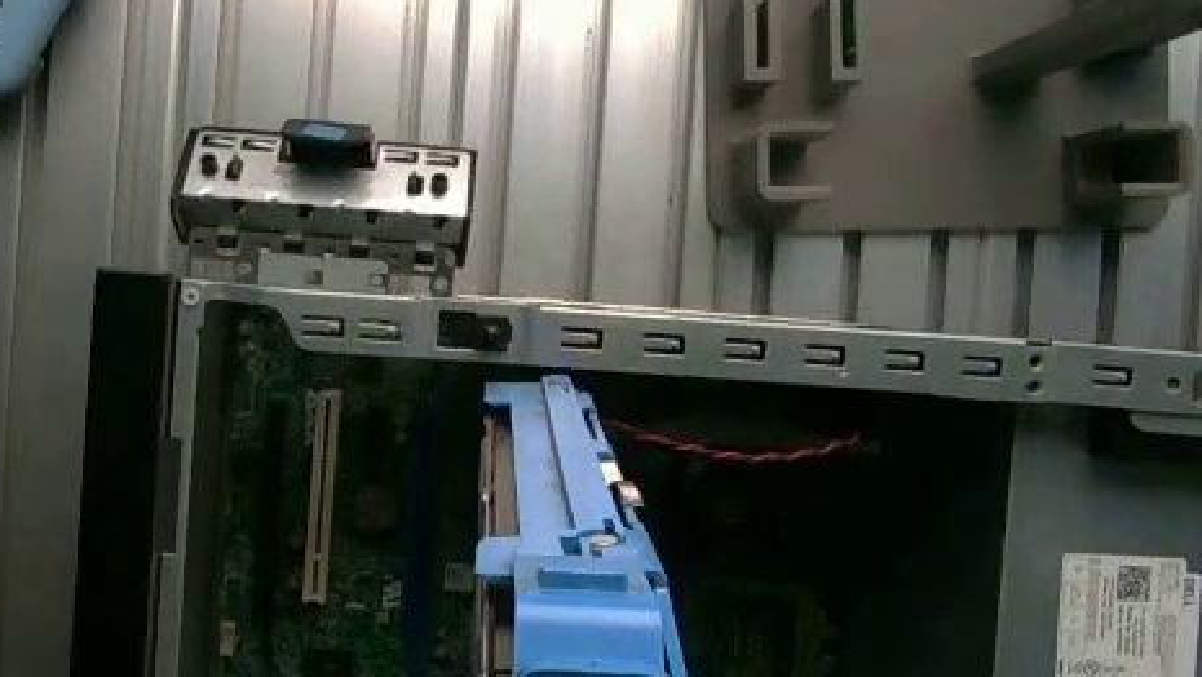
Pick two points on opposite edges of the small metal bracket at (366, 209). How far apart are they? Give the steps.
Physical span ≈ 9.0 cm
Edges: (171, 193), (473, 218)
Apparent span = √((473 - 171)² + (218 - 193)²) = 303 px
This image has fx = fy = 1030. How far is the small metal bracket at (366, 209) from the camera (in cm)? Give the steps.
Distance from the camera = focal length × physical span / apparent span = 1030 × 9.0 / 303 = 30.6 cm
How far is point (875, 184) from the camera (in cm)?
44.3
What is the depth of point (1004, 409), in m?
0.300
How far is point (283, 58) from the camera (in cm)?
43.7
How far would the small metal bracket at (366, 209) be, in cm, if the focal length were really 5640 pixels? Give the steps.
Distance from the camera = focal length × physical span / apparent span = 5640 × 9.0 / 303 = 167.5 cm
